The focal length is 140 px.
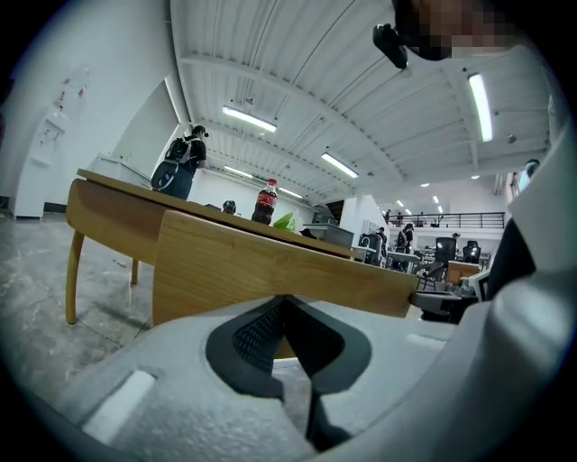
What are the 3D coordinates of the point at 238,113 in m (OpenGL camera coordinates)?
(-0.934, 2.320, -2.130)

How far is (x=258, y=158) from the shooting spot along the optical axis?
14.534 ft

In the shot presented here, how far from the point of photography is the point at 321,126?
2451mm

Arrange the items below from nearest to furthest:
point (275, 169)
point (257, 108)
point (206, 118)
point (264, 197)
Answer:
point (264, 197) < point (257, 108) < point (206, 118) < point (275, 169)

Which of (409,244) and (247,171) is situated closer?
(409,244)

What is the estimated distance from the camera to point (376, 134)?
214.6 cm

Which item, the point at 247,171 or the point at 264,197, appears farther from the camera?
the point at 247,171

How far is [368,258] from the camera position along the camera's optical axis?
3.769 meters

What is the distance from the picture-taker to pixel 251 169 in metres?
5.112

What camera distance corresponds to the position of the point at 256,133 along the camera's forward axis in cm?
318.3

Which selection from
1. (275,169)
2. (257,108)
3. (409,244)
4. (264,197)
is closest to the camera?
(264,197)

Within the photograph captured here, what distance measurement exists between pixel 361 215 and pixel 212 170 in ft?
19.835

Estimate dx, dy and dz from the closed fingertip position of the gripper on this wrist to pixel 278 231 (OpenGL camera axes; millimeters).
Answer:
(-22, 51, -139)

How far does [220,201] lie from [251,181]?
1534mm

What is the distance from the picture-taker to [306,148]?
11.007 ft

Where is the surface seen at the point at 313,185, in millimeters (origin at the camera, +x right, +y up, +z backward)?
(1156, 1880, -5493)

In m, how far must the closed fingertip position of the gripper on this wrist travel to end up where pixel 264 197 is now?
0.347

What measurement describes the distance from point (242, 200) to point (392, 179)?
5308 mm

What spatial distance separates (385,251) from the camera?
4.756 meters

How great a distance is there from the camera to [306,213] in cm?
597.1

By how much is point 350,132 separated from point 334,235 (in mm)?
2166

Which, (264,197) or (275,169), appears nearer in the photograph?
(264,197)

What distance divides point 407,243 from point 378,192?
1.828m

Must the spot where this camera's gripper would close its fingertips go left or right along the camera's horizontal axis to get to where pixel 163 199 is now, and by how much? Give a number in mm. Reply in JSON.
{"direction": "left", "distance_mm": 212}

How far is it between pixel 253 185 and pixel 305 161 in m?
2.510

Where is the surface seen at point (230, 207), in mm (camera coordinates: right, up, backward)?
(-2119, 854, -4981)

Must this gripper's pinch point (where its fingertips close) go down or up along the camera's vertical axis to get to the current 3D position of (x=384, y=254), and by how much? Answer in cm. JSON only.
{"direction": "down", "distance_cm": 89.3}
